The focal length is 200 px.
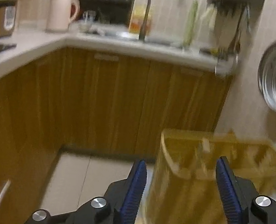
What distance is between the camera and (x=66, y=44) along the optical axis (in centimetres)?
108.1

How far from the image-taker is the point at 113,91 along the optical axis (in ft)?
3.968

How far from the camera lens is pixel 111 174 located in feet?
4.307

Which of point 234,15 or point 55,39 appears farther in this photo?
point 234,15

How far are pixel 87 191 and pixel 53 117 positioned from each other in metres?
0.479

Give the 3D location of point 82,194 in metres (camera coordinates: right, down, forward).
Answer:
(-0.346, 0.480, 1.119)

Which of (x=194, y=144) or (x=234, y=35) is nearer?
(x=194, y=144)

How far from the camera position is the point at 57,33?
44.75 inches

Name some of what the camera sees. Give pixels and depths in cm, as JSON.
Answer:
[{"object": "yellow slatted plastic basket", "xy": [209, 179], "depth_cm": 19.2}]

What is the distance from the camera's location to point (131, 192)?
9.4 cm

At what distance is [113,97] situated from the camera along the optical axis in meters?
1.227

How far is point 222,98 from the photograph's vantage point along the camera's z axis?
1.210m

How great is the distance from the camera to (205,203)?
21.4 cm

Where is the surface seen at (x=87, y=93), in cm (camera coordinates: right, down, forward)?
(-31.2, -11.1, 121.6)

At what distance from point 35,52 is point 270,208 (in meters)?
0.908

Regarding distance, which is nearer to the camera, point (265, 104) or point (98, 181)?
point (265, 104)

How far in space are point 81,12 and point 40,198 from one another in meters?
1.422

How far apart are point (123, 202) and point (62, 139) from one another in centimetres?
139.8
